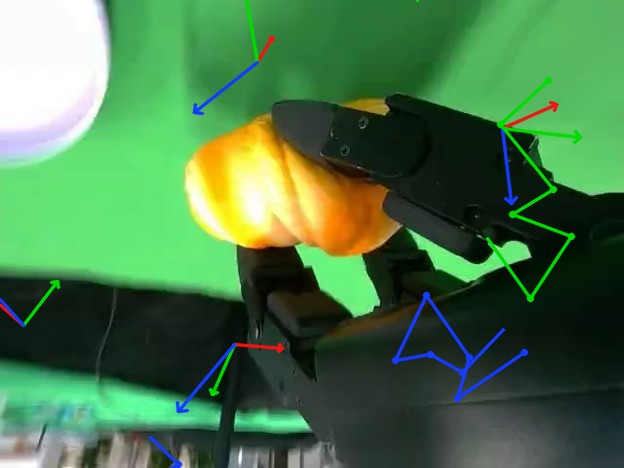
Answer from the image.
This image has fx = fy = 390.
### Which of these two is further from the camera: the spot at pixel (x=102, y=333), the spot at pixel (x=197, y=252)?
spot at pixel (x=102, y=333)

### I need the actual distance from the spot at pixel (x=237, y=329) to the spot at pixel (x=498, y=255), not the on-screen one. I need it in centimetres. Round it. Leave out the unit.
50

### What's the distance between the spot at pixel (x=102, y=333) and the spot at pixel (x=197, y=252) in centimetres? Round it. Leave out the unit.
44

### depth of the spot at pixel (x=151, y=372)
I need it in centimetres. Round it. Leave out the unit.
67

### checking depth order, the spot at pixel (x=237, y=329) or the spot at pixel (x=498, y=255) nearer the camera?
spot at pixel (x=498, y=255)

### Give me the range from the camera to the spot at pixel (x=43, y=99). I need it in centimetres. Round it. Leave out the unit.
19

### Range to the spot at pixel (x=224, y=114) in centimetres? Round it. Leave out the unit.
21

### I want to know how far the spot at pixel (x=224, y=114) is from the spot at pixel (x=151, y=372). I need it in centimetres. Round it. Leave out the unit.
59

